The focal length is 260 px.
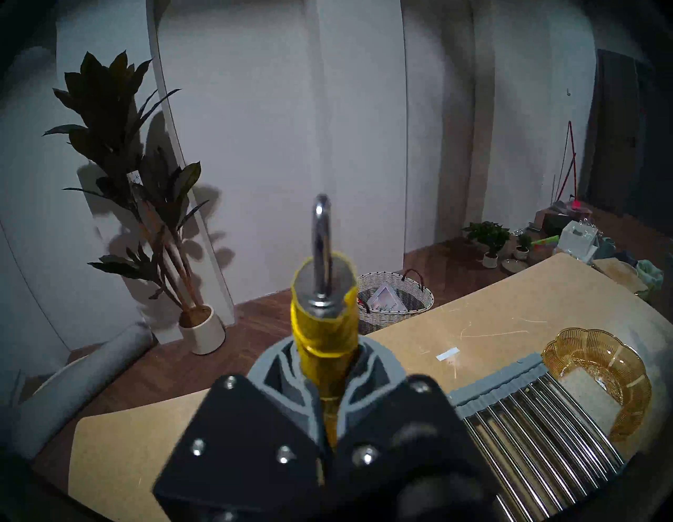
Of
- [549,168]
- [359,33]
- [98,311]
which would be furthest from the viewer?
[549,168]

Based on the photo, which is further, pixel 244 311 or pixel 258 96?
pixel 244 311

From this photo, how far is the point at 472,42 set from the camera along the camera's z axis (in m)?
1.564

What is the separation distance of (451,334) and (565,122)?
3.487m

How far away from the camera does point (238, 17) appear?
109.0cm

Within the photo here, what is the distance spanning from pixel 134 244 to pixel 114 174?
461mm

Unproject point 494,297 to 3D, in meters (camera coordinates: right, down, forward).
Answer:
(0.350, 0.082, 0.519)

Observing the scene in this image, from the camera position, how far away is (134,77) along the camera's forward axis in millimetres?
772

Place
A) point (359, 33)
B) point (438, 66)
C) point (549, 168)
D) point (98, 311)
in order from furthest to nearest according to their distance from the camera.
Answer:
point (549, 168) > point (438, 66) > point (98, 311) > point (359, 33)

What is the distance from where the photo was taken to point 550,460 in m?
0.202

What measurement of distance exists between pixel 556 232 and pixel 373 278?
2.016 metres

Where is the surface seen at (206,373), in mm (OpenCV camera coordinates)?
(-678, 623, 1320)

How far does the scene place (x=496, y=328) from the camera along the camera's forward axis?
0.450m

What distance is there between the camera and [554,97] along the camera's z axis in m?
2.095

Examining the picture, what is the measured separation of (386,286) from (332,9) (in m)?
1.440

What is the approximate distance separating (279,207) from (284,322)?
0.736 metres

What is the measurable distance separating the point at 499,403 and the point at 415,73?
194.1 cm

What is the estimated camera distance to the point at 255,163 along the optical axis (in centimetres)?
146.9

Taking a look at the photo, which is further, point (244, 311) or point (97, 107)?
point (244, 311)

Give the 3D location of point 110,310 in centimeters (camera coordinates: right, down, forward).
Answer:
(-143.4, 33.3, 146.6)

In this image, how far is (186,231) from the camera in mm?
1305

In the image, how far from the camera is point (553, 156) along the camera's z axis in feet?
8.005

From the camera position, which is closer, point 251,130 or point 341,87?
point 341,87
